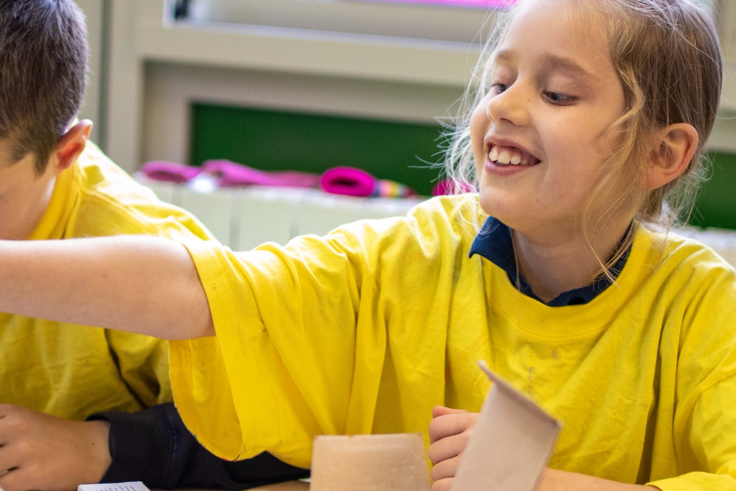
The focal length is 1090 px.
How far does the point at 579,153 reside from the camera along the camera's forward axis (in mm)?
1005

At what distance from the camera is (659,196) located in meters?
1.12

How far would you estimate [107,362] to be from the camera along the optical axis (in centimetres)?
113

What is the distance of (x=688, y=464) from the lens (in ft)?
3.41

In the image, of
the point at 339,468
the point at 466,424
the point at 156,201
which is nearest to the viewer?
the point at 339,468

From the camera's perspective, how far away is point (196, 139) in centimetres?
206

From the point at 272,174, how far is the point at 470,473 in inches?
49.5

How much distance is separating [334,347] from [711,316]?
1.16ft

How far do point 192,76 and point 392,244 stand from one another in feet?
3.34

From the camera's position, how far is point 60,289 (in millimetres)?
860

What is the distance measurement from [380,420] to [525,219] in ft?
0.85

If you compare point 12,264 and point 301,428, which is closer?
point 12,264

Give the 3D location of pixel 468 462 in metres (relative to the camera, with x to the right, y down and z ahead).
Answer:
(0.06, 0.14, 0.69)

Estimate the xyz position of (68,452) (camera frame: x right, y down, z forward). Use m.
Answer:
(-0.27, 0.19, 0.98)

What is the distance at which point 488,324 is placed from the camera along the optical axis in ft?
3.56

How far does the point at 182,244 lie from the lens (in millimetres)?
963

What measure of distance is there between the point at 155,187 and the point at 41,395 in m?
0.72

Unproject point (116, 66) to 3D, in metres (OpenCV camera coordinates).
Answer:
(-0.47, -0.33, 2.01)

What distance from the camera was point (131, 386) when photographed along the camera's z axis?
45.5 inches

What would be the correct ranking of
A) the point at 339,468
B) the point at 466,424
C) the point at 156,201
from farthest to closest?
the point at 156,201 > the point at 466,424 > the point at 339,468

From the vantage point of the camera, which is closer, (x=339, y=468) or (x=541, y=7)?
(x=339, y=468)

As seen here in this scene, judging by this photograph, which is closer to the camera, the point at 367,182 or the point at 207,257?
the point at 207,257

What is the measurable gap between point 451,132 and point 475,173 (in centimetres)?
56
